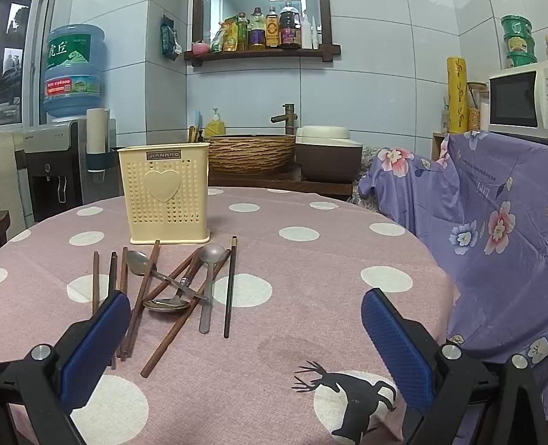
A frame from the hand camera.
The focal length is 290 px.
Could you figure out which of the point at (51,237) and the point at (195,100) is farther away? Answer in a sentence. Of the pair the point at (51,237) and the point at (195,100), the one farther out is the point at (195,100).
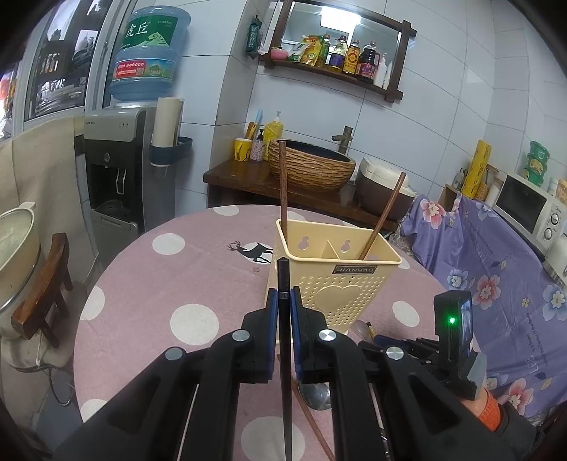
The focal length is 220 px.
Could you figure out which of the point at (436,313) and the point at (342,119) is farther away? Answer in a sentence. Of the pair the point at (436,313) and the point at (342,119), the one farther out is the point at (342,119).
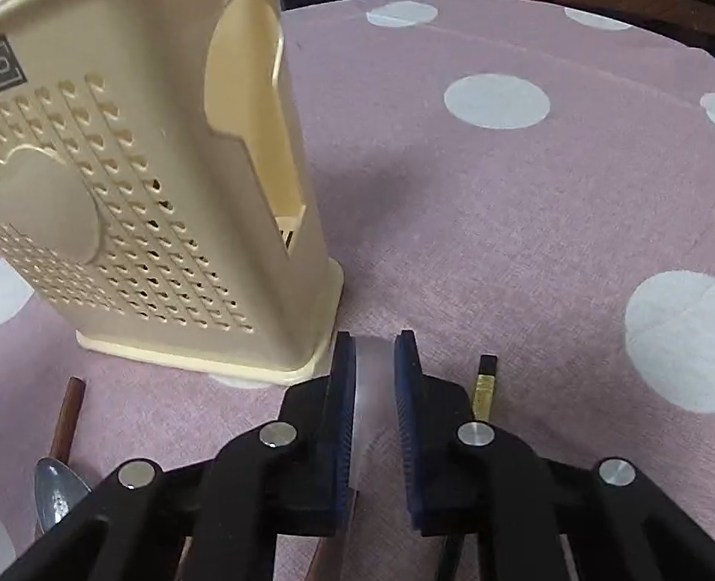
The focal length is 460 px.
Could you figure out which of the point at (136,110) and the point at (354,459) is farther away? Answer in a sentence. Of the pair the point at (136,110) and the point at (354,459), the one farther out is the point at (354,459).
